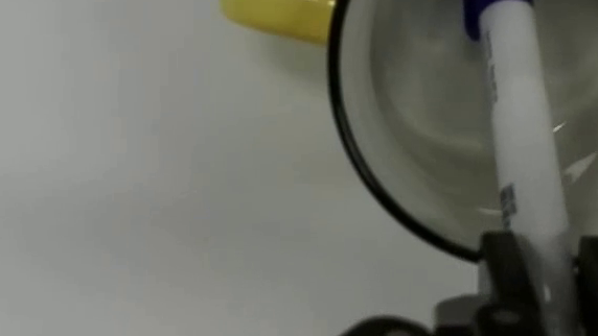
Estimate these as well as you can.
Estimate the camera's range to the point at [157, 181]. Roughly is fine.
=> It's 271 mm away.
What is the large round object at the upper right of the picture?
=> A bowl with a black rim
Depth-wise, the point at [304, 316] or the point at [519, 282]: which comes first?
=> The point at [519, 282] is closest.
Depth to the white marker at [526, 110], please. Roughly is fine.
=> About 185 mm from the camera.
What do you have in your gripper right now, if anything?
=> I'm holding a white marker with a dark blue or purple cap.
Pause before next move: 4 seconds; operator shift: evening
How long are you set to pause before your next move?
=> 4 seconds
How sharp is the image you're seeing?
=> Rather blurry
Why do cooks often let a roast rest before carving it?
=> Resting helps the meat keep more of its juices when it is cut.
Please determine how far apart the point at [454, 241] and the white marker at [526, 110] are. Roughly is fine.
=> About 38 mm apart.
